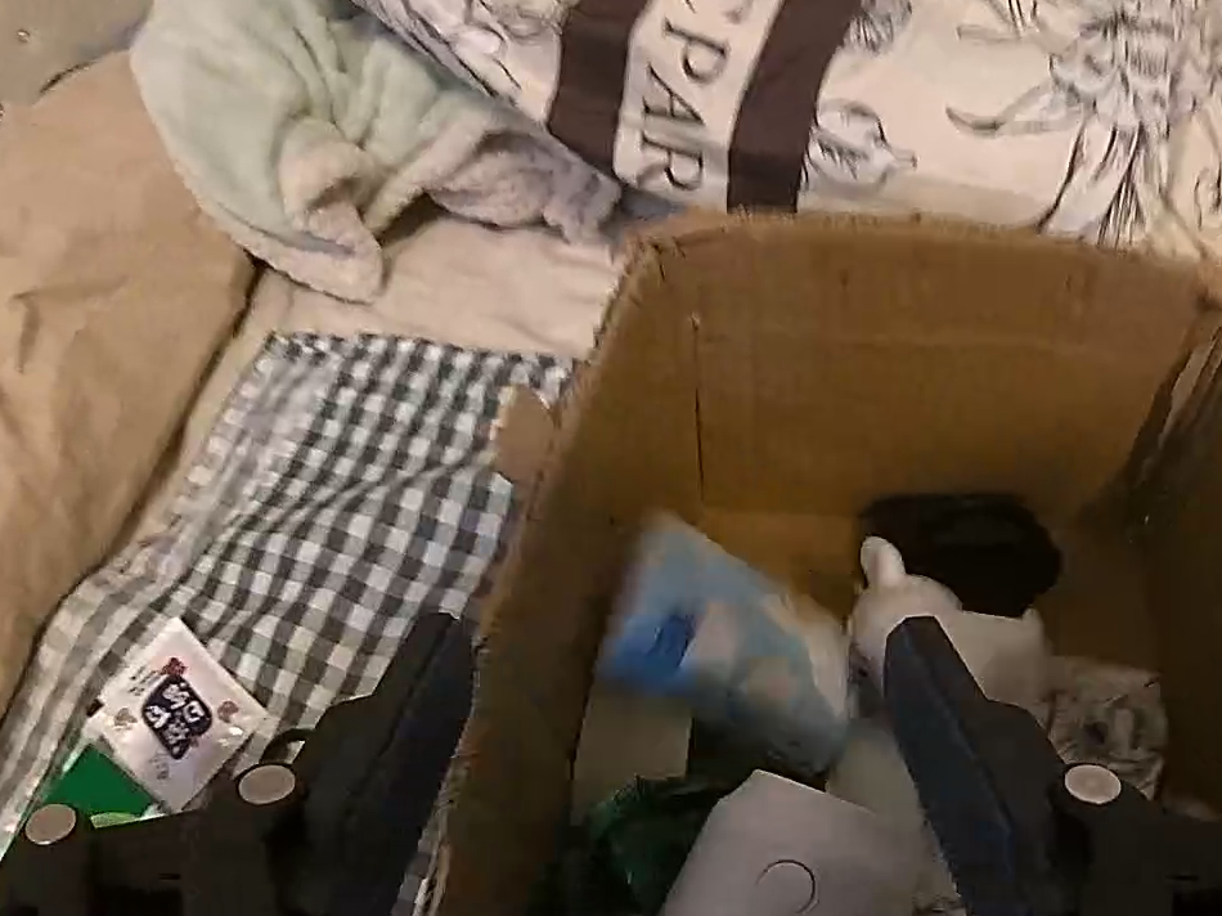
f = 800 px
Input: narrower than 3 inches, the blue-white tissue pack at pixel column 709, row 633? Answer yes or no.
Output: Yes
